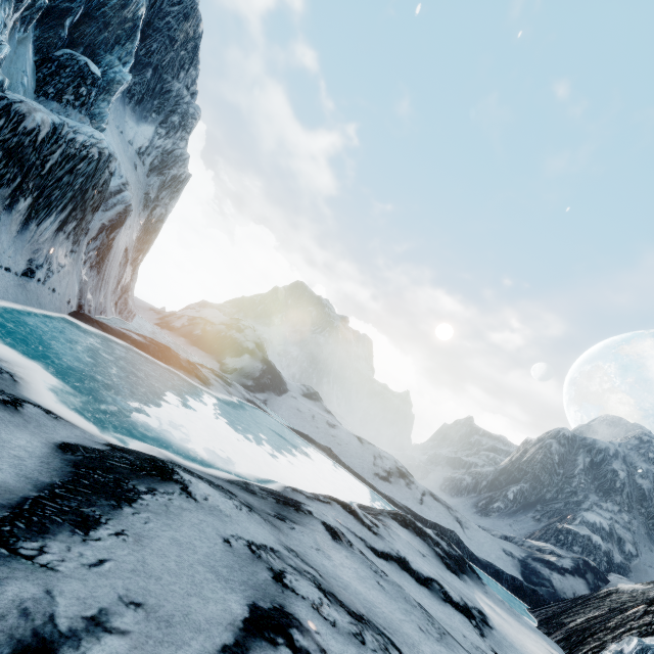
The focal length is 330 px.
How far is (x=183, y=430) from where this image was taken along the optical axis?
32.0 ft

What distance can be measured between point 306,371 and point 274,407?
46495 millimetres

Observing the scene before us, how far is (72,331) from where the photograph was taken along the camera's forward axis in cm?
1180

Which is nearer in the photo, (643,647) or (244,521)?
(244,521)

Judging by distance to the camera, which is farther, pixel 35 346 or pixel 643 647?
pixel 643 647

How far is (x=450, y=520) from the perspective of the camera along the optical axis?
28375 millimetres

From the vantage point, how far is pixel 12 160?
9.20m

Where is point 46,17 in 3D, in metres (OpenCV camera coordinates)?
(-9.09, -10.01, 10.59)

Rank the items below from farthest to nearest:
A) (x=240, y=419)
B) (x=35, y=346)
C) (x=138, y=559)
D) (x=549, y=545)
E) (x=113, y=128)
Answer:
(x=549, y=545)
(x=113, y=128)
(x=240, y=419)
(x=35, y=346)
(x=138, y=559)

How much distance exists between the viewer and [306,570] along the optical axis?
390cm

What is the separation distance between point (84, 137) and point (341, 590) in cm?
1462

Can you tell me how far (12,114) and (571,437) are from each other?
228 ft

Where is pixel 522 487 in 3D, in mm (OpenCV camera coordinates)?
(28519, 23456, 47656)

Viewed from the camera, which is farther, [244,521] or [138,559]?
[244,521]

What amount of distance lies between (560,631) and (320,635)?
1706 cm

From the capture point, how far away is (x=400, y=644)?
3.79 metres

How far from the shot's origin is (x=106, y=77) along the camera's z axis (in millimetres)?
12664

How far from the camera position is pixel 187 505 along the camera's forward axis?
3730 mm

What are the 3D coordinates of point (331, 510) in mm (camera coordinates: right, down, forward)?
(134, 5364, 9562)

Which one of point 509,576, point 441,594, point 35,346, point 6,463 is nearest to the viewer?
point 6,463

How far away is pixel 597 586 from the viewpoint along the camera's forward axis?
26.4 meters

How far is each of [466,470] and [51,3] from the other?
67.3 m

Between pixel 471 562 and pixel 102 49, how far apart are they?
31980 mm
